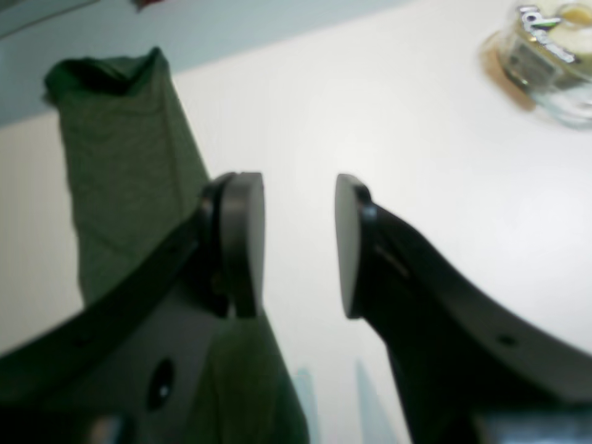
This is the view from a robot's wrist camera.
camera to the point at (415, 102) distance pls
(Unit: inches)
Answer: 9 in
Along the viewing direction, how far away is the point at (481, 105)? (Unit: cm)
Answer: 22 cm
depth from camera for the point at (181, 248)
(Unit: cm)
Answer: 8 cm
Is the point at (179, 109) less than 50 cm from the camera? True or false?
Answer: True
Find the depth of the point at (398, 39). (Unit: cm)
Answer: 26 cm
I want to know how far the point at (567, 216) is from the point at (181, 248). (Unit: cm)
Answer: 20 cm
